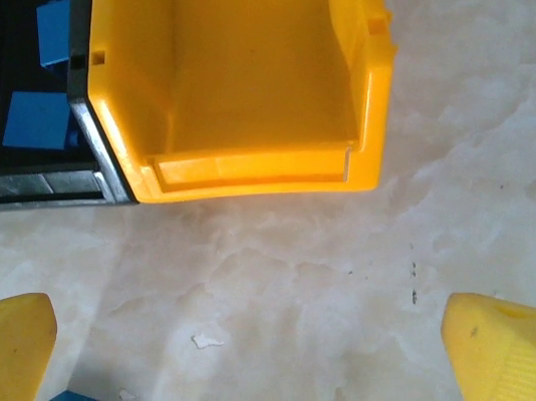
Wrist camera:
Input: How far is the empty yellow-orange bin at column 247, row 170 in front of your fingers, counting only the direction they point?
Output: Something like 9.8 centimeters.
